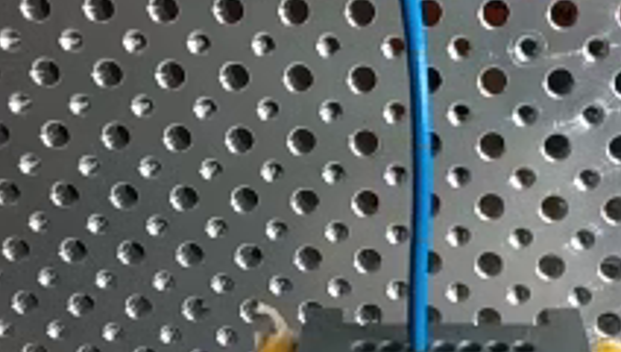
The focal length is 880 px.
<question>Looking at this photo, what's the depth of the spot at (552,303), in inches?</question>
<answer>11.1</answer>
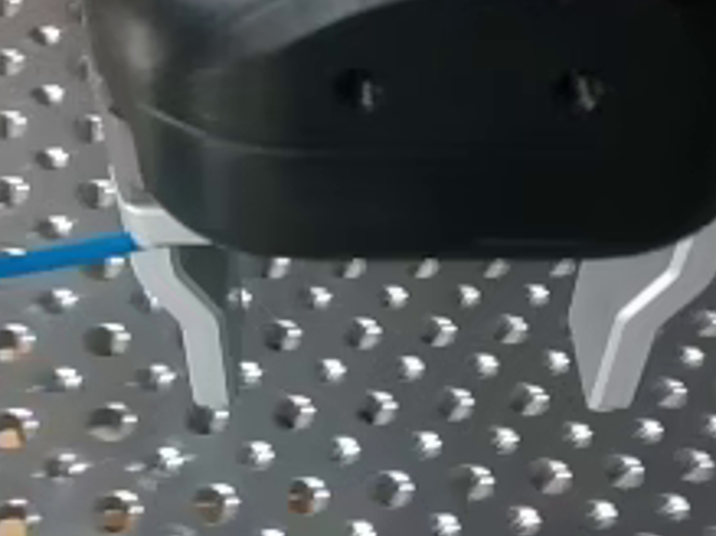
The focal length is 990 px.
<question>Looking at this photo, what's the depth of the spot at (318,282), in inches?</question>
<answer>9.6</answer>
